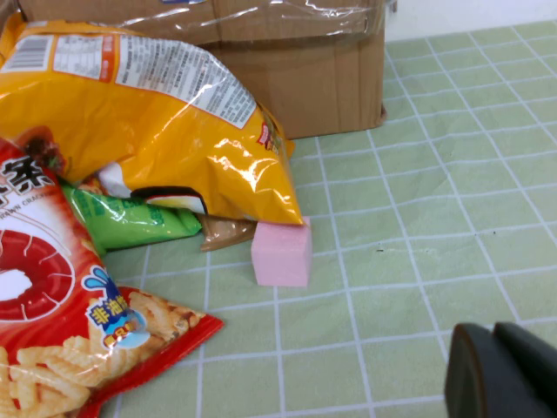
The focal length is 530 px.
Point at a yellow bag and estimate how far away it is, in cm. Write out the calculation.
Pixel: (149, 112)
Endpoints: (138, 195), (171, 40)
Apparent size = √((171 − 138)² + (195 − 40)²) = 158 px
Physical size ≈ 10.9 cm
Depth = focal length × physical size ÷ apparent size = 530 × 10.9 ÷ 158 = 36.6 cm
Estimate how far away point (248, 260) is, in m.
0.397
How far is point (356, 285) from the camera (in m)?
0.366
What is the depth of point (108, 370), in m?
0.294
